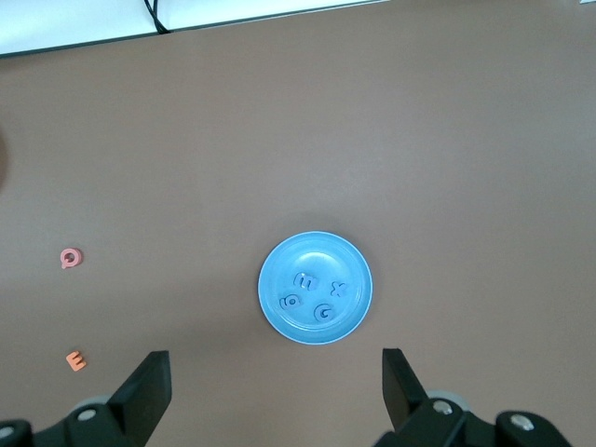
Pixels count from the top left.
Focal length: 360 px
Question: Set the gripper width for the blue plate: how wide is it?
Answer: Around 19.8 centimetres, I'd say.

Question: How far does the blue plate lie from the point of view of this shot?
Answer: 64.4 centimetres or so.

